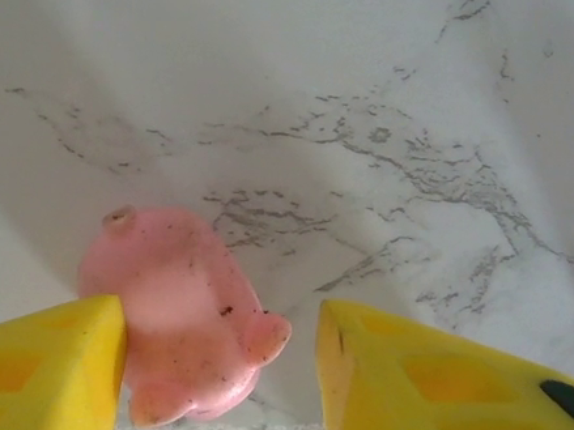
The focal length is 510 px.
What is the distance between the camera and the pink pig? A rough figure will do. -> ~10 cm
